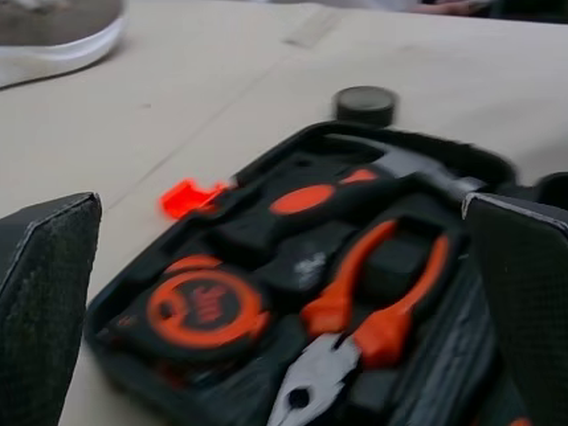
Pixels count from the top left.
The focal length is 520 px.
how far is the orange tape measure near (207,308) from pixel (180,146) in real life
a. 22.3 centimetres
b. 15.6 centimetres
a
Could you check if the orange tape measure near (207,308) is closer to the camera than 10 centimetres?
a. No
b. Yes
a
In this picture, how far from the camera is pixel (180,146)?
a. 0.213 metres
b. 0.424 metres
b
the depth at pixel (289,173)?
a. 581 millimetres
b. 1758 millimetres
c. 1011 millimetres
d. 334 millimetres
d
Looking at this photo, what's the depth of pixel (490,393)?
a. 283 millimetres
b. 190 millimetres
b
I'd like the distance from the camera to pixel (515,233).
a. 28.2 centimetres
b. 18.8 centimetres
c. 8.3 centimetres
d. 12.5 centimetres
c
